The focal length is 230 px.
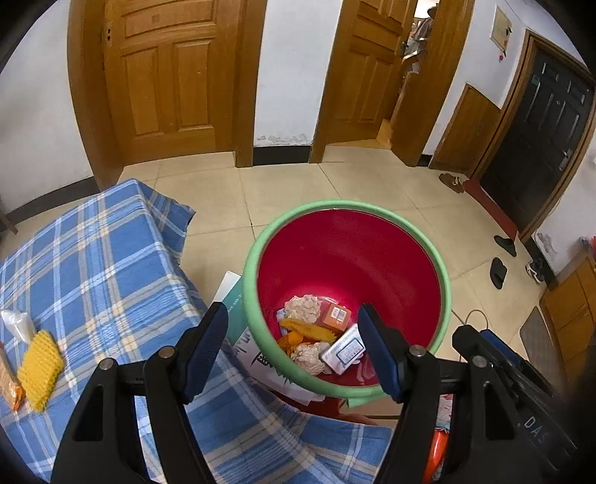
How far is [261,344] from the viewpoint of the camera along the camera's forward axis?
7.30 inches

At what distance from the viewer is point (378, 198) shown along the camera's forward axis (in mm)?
1246

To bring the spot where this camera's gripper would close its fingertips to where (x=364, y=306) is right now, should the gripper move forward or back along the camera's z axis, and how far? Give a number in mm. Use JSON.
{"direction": "back", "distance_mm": 23}

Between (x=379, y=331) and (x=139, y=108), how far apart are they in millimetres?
1494

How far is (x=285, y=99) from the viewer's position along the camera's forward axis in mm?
994

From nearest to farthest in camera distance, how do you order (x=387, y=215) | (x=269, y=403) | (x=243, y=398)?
1. (x=243, y=398)
2. (x=269, y=403)
3. (x=387, y=215)

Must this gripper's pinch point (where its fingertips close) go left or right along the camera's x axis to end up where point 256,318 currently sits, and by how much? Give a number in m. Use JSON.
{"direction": "left", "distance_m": 0.034}

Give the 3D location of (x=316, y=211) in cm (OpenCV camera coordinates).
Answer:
(2.8, -4.6, 29.5)

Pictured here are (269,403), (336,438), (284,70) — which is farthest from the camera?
(284,70)

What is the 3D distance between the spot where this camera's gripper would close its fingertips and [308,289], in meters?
0.311

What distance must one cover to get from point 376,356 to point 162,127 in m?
1.486

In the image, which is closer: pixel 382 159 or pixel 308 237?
pixel 308 237

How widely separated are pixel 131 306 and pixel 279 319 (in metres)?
0.287

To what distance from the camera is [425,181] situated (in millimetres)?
1510

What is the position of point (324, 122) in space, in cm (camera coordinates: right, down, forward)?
(16.5, -70.7, 116.2)

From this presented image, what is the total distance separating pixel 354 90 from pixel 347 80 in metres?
0.113

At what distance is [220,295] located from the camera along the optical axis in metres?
0.462

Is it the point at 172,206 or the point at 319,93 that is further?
the point at 319,93

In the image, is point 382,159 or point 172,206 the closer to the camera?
point 172,206

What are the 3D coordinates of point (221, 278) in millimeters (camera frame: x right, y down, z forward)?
(-265, 113, 789)

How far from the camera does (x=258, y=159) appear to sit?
1236mm

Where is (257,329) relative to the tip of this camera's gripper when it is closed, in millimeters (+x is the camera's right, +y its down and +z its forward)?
(-33, 38, 59)

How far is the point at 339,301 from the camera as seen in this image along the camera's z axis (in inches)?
17.69

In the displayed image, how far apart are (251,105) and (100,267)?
1.061 meters

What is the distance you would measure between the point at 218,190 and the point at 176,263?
95.5 cm

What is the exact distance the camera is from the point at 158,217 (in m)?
0.332

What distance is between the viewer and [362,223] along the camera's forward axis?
0.316 m
